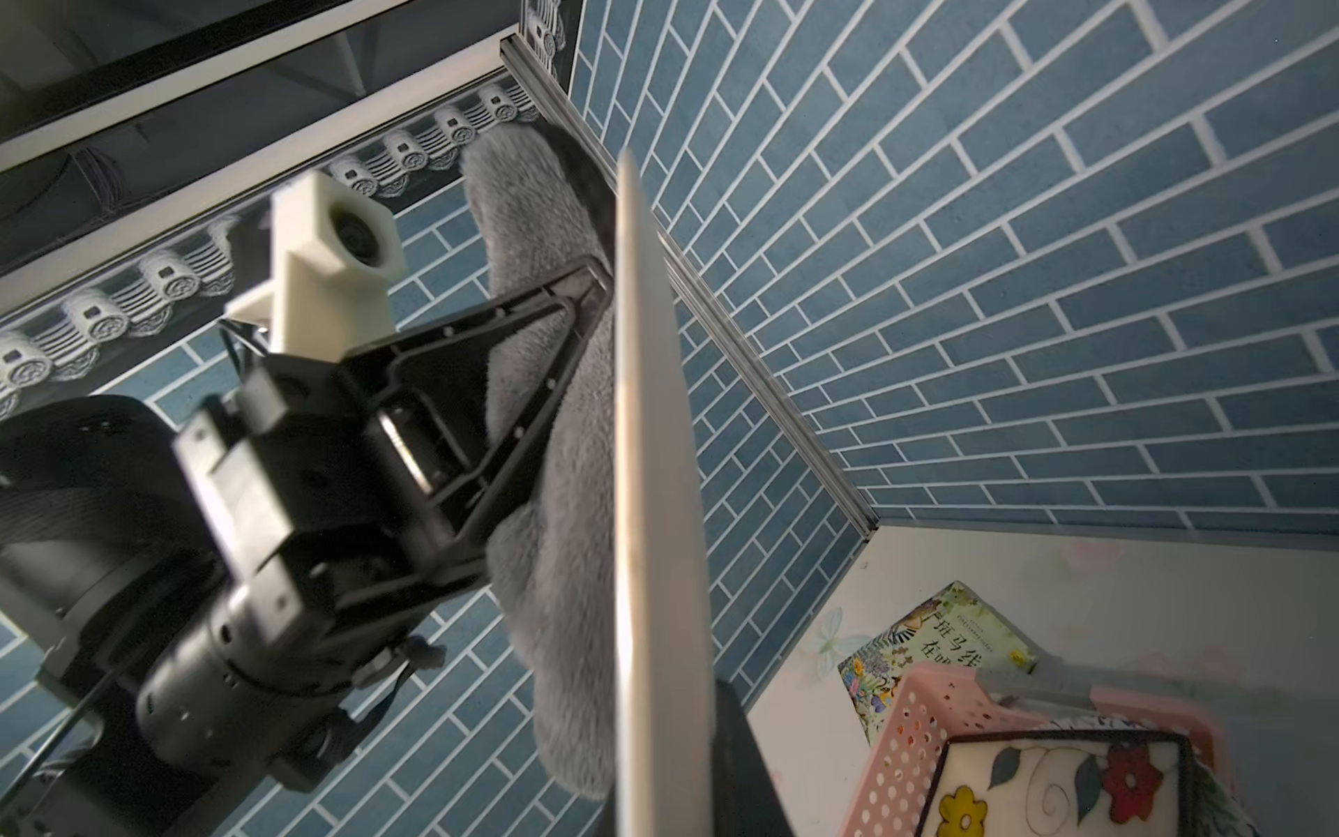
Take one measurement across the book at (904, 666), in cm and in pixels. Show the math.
Real size ≈ 19.3 cm
Edges: (848, 692), (1003, 622)
Apparent size = √((1003 - 848)² + (692 - 622)²) = 170 px
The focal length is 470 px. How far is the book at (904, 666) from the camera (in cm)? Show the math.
Depth = focal length · real size / apparent size = 470 · 19.3 / 170 = 53.4 cm
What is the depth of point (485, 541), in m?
0.12
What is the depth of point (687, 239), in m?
0.74
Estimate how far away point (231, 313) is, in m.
0.15
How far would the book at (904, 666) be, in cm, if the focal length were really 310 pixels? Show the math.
Depth = focal length · real size / apparent size = 310 · 19.3 / 170 = 35.2 cm
